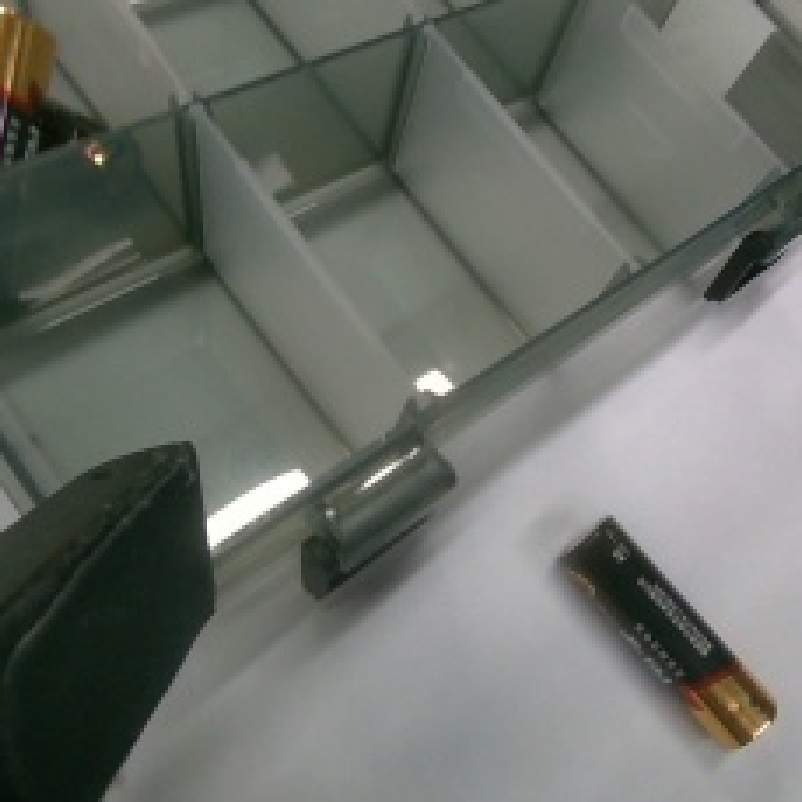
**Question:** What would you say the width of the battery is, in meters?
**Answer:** roughly 0.013 m

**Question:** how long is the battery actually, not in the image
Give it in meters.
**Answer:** roughly 0.050 m

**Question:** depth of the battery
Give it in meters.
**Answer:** roughly 0.144 m

